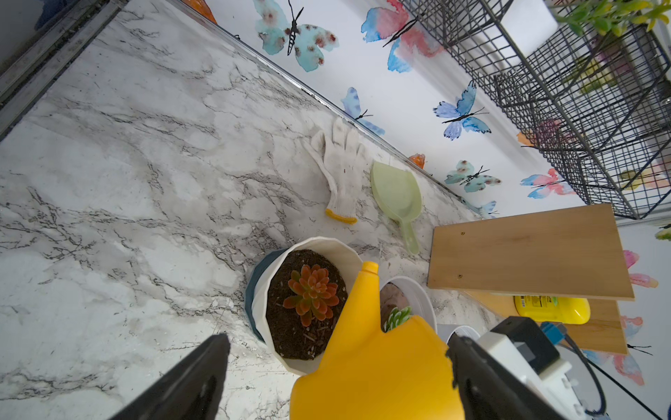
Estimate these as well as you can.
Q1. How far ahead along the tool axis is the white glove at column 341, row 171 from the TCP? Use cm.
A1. 39.3 cm.

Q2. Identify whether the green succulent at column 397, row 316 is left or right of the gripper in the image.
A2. Right.

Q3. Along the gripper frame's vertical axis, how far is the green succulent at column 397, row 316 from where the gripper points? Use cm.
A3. 17.8 cm down.

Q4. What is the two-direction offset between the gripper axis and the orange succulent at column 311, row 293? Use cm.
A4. 3.0 cm to the left, 10.8 cm down.

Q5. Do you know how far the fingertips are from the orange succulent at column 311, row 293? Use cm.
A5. 17.8 cm.

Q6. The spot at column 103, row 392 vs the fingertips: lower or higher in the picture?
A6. Lower.

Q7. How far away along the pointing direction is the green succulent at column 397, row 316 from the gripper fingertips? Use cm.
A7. 16.9 cm.

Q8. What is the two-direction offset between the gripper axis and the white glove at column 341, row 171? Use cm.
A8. 0.6 cm to the right, 5.3 cm down.

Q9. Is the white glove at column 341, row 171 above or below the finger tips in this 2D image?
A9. Above.

